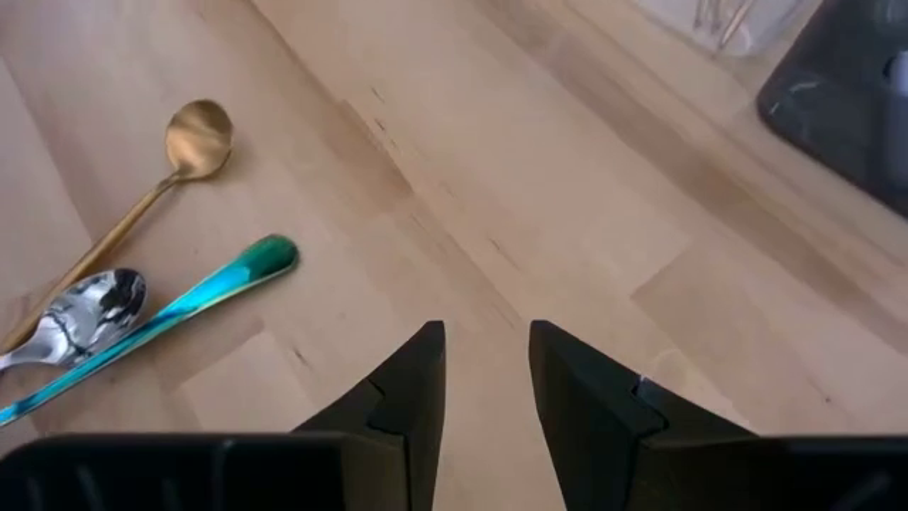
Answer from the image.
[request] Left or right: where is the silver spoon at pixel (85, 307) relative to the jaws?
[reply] left
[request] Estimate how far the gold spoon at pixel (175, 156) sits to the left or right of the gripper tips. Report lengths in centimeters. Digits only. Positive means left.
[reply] +14.8
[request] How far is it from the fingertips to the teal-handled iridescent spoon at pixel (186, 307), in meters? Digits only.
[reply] 0.147
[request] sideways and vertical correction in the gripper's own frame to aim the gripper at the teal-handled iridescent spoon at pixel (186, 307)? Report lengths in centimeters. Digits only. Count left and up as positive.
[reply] [+12.2, -3.1]
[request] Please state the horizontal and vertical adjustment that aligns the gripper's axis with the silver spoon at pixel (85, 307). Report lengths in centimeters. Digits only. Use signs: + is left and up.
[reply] [+15.9, -2.8]
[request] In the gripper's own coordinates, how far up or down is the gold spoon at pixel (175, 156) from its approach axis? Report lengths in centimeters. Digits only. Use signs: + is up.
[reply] +2.3
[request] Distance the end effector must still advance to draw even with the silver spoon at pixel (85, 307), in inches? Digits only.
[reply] 2.8
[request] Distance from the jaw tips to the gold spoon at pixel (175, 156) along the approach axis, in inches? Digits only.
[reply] 5.3
